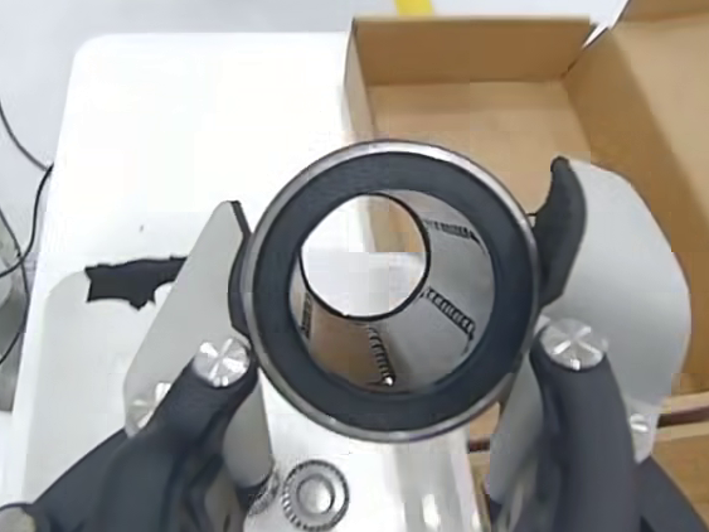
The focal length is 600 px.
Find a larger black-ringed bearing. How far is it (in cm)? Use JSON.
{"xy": [380, 164], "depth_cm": 10.1}
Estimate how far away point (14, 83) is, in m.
1.199
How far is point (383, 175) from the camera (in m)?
0.101
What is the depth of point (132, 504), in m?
0.070
